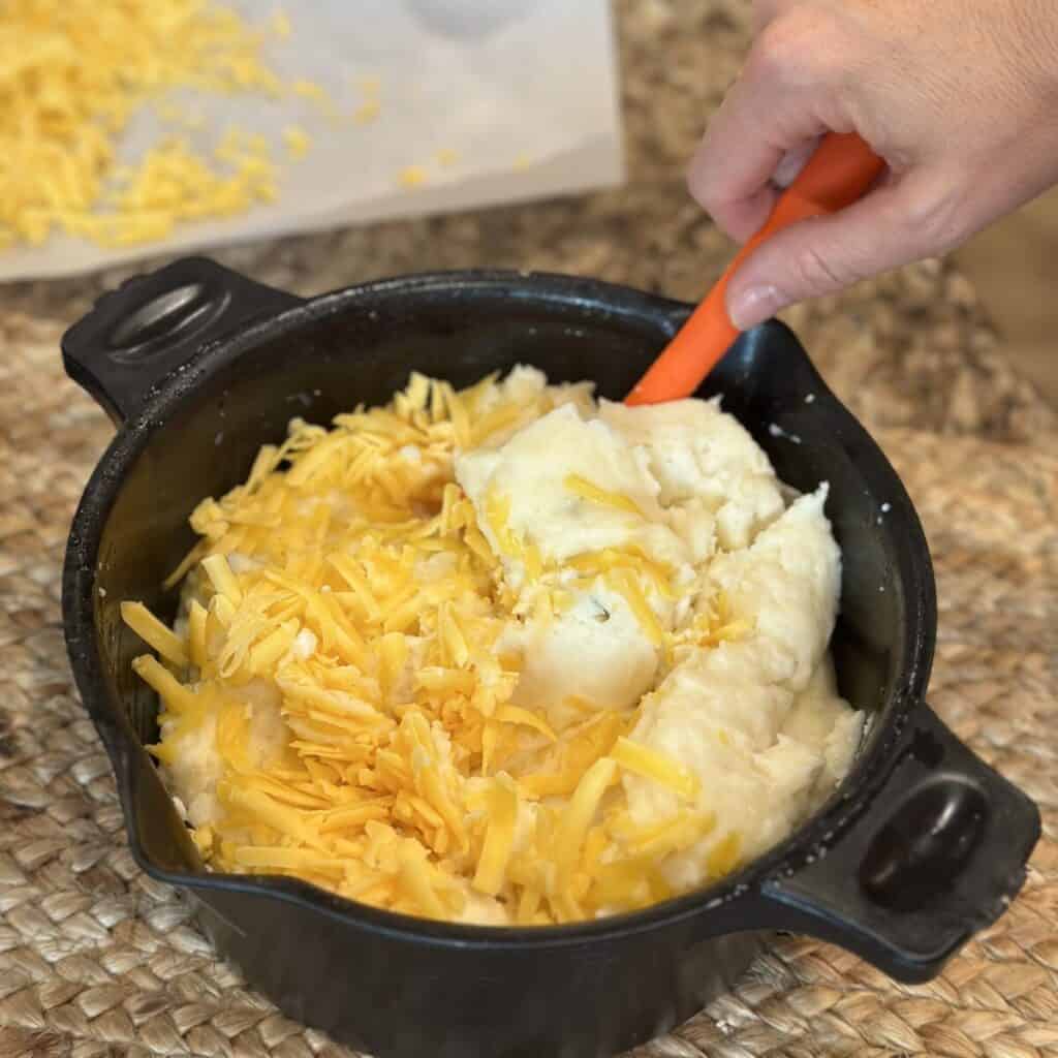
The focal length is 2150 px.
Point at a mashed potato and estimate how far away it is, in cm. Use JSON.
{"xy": [503, 653], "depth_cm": 56.4}
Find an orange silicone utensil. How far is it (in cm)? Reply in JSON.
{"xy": [792, 207], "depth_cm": 60.3}
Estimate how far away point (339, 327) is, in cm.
63.1
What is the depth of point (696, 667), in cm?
55.2
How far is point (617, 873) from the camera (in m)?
0.51
